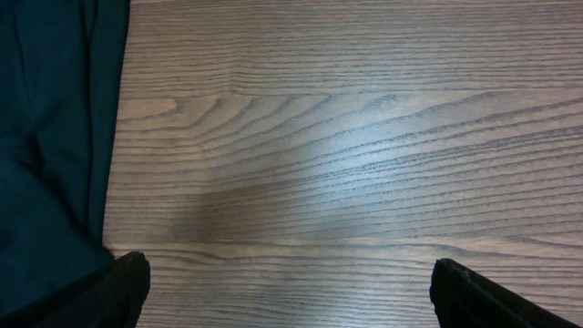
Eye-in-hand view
1. Sideways, where's the black garment located at (x=61, y=35) compared to the fingertips?
Roughly 0.194 metres left.
2. How much approach distance remains between the fingertips and the black garment located at (x=61, y=35)?
0.198 metres ahead.
3. Along the hand's up/down axis, how far is the black garment located at (x=61, y=35) from the gripper's pointing line?
Offset is 0.062 metres up.
